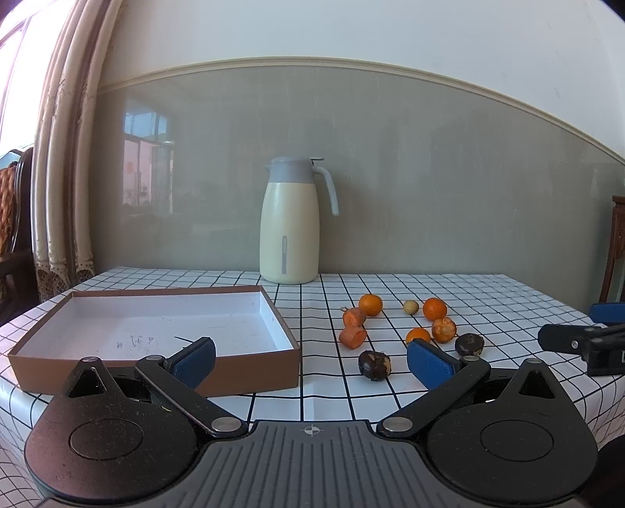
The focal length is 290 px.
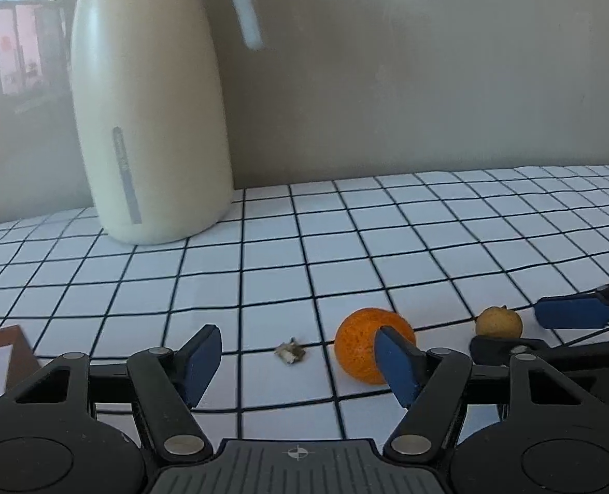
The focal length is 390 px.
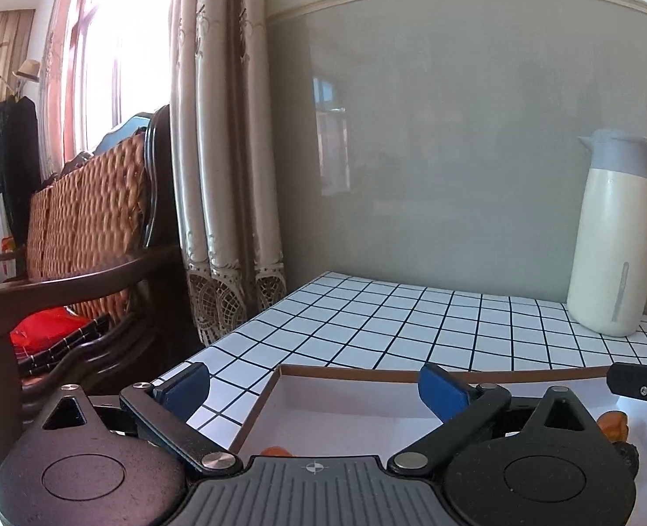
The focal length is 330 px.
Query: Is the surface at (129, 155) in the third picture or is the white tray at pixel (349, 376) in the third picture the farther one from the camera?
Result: surface at (129, 155) in the third picture
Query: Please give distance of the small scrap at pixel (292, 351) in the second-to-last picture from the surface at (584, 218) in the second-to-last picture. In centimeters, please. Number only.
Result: 32.5
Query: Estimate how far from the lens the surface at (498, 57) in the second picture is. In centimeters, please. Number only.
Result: 37.7
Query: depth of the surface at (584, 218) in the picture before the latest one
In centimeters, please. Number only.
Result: 32.0
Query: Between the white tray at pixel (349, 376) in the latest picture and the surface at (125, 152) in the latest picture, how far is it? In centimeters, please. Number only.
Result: 76.7
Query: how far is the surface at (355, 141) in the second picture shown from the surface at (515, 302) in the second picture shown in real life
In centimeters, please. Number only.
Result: 25.5
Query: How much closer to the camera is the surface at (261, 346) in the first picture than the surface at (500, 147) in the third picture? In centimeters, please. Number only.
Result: 7.8
